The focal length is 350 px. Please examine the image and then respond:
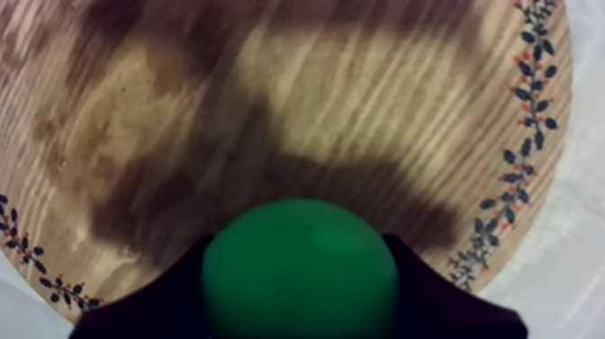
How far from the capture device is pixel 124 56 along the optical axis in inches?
4.60

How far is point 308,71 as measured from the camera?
12.5 cm

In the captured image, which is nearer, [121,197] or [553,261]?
[121,197]

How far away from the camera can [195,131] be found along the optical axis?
12.8cm

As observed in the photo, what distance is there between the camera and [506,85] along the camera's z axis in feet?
0.408

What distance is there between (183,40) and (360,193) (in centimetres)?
9.1

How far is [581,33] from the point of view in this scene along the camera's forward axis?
12.8 cm

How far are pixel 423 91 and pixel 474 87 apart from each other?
22mm

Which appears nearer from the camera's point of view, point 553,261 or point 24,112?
point 24,112

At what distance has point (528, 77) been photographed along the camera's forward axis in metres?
0.123

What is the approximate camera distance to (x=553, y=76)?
121mm

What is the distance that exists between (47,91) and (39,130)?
0.018 metres

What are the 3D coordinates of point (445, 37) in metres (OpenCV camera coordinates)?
(0.051, -0.052, 0.122)

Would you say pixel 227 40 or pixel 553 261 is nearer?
pixel 227 40

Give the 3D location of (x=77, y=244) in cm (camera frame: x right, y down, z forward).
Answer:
(-11.1, 3.5, 13.6)

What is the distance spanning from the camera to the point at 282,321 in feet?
0.276

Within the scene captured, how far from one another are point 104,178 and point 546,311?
0.863ft
